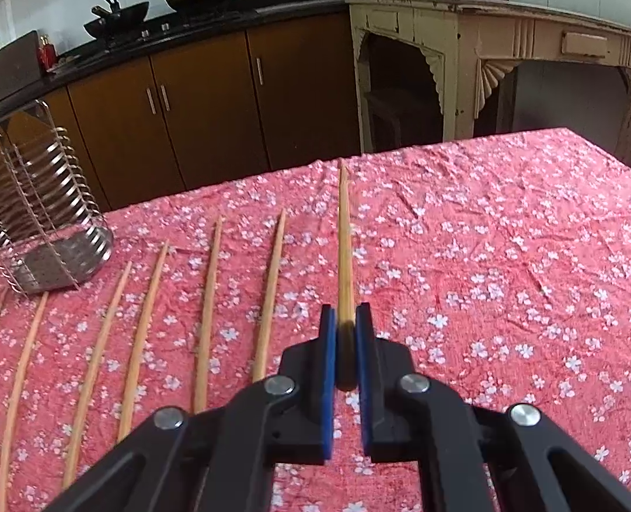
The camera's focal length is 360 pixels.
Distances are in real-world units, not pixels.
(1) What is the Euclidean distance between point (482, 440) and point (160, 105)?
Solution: ~139.6 cm
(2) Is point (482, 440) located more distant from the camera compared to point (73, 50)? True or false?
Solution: False
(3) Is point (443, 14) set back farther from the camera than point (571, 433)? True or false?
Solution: True
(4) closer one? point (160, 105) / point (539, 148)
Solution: Point (539, 148)
